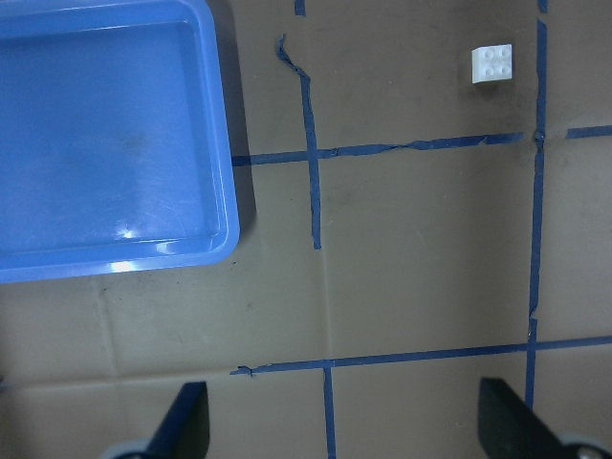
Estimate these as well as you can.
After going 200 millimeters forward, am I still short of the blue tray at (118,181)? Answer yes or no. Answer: Yes
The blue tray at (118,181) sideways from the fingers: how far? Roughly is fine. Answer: Left by 212 millimeters
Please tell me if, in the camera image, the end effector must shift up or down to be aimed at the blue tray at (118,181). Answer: Up
